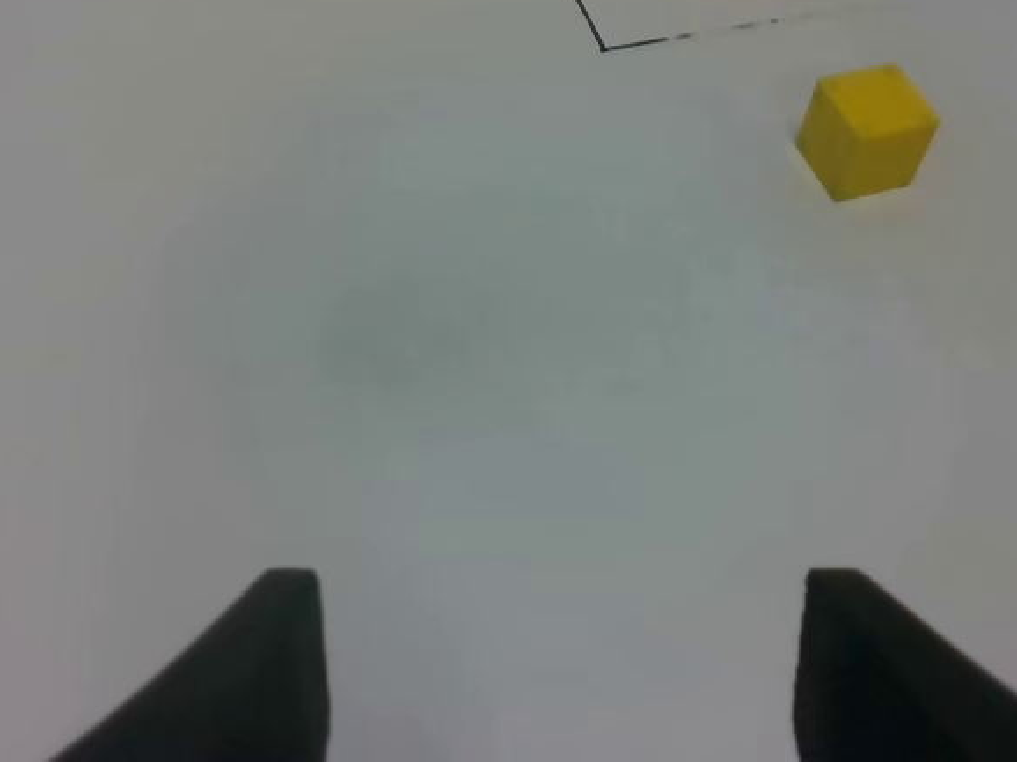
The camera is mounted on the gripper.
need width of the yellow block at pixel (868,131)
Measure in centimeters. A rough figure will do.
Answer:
It measures about 6 centimeters.
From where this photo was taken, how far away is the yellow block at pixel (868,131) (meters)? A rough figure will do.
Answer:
Roughly 0.45 meters from the viewpoint.
